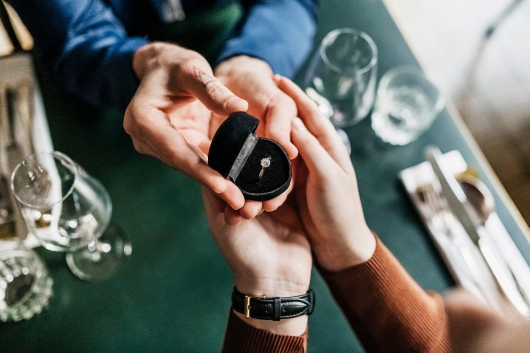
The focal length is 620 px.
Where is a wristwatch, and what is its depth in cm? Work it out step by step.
Pixel: (273, 306)
Opposite edges: (232, 305), (314, 306)
Size in pixels = √((314 − 232)² + (306 − 305)²) = 82 px
Real size ≈ 7.0 cm
Distance from the camera = focal length × real size / size in pixels = 620 × 7.0 / 82 = 52.9 cm
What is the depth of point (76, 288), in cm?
57.3
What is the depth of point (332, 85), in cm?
61.6
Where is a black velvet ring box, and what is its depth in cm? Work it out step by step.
Pixel: (249, 158)
Opposite edges: (220, 126), (280, 193)
Size in pixels = √((280 − 220)² + (193 − 126)²) = 90 px
Real size ≈ 7.2 cm
Distance from the camera = focal length × real size / size in pixels = 620 × 7.2 / 90 = 49.6 cm
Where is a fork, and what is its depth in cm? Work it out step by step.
Pixel: (449, 230)
Opposite edges: (425, 184), (497, 310)
Size in pixels = √((497 − 425)² + (310 − 184)²) = 145 px
Real size ≈ 14.3 cm
Distance from the camera = focal length × real size / size in pixels = 620 × 14.3 / 145 = 61.1 cm
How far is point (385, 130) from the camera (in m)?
0.662
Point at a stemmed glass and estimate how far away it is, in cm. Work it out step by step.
Pixel: (69, 214)
Opposite edges: (26, 157), (115, 272)
Size in pixels = √((115 − 26)² + (272 − 157)²) = 145 px
Real size ≈ 12.2 cm
Distance from the camera = focal length × real size / size in pixels = 620 × 12.2 / 145 = 52.2 cm
